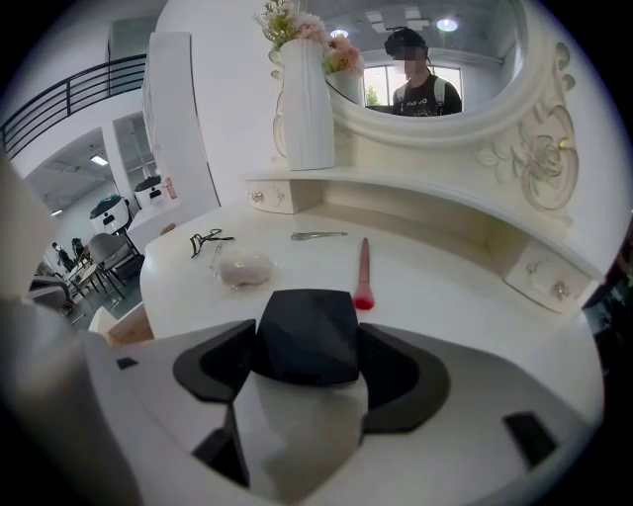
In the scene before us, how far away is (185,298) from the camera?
147 millimetres

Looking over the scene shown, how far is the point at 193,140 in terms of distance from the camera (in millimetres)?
608

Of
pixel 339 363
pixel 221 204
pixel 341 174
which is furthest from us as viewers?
pixel 221 204

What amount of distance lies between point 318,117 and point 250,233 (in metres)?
0.231

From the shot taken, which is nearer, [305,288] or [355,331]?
[355,331]

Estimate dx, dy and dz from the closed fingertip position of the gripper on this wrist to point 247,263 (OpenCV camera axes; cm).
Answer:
(-6.0, -4.1, 4.5)

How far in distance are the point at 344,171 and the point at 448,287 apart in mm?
215

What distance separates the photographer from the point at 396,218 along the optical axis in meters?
0.264

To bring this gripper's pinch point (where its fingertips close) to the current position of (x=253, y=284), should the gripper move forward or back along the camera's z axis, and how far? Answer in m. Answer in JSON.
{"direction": "forward", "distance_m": 0.053}

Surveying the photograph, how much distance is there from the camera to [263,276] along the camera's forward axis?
15.8cm

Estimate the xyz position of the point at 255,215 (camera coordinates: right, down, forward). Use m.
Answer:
(-0.126, -0.084, 0.325)

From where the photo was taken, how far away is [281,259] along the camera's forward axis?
0.193 m

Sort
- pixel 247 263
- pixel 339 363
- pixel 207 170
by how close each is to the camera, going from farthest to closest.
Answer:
pixel 207 170, pixel 247 263, pixel 339 363

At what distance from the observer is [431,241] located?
7.81 inches

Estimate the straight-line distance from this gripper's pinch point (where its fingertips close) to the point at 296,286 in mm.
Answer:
53

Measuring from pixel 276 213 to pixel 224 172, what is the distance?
598 mm

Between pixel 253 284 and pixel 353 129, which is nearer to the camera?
pixel 253 284

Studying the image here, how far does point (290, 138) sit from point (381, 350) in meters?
0.310

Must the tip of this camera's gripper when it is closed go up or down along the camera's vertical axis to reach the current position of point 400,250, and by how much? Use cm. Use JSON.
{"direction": "up", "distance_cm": 5.6}

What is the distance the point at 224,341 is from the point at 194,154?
3.500 ft

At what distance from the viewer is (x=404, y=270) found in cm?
15.9

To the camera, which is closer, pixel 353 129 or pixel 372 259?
pixel 372 259

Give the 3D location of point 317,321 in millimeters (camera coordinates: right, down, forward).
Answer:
(5, 49, 101)

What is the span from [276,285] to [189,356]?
0.369 ft

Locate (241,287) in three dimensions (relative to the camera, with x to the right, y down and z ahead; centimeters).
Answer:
(-7.8, 3.9, 15.9)

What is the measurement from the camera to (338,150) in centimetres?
27.2

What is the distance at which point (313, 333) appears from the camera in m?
0.096
